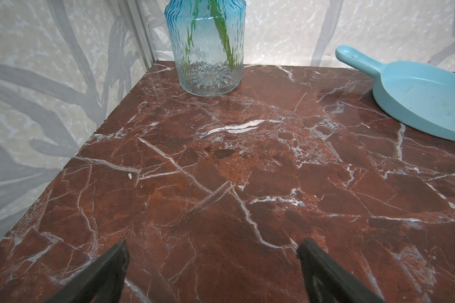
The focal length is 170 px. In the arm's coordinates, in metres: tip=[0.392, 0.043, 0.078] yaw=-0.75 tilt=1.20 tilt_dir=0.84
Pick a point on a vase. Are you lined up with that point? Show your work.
Vase: pixel (205, 23)
Going straight down, the gripper lands at: (218, 272)
Offset right in the image ~ -0.010 m
Offset up in the image ~ 0.266 m
Image right, in the arm's axes = (cos(yaw), sin(yaw)) = (cos(-0.75), sin(-0.75)) = (0.732, -0.682)
Image up, in the arm's axes = (-sin(yaw), cos(yaw)) = (0.682, 0.732)
Move = offset right * image right + offset up * image up = -0.010 * (0.732, -0.682) + 0.266 * (0.682, 0.732) = (0.174, 0.202) m
Goal = tip + move = (0.392, 0.043) + (0.174, 0.202) = (0.566, 0.245) m
Length of the move = sqrt(0.174**2 + 0.202**2) = 0.267 m
Lined up (within 0.02 m)? 0.267 >= 0.02, so no
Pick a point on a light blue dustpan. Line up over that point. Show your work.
Light blue dustpan: pixel (416, 90)
Going straight down, the gripper lands at: (218, 272)
Offset right in the image ~ 0.316 m
Offset up in the image ~ 0.220 m
Image right, in the arm's axes = (cos(yaw), sin(yaw)) = (cos(-0.75), sin(-0.75)) = (0.732, -0.682)
Image up, in the arm's axes = (-sin(yaw), cos(yaw)) = (0.682, 0.732)
Move = offset right * image right + offset up * image up = 0.316 * (0.732, -0.682) + 0.220 * (0.682, 0.732) = (0.381, -0.054) m
Goal = tip + move = (0.392, 0.043) + (0.381, -0.054) = (0.773, -0.011) m
Length of the move = sqrt(0.381**2 + (-0.054)**2) = 0.385 m
Lined up already (within 0.02 m)? 0.385 >= 0.02, so no
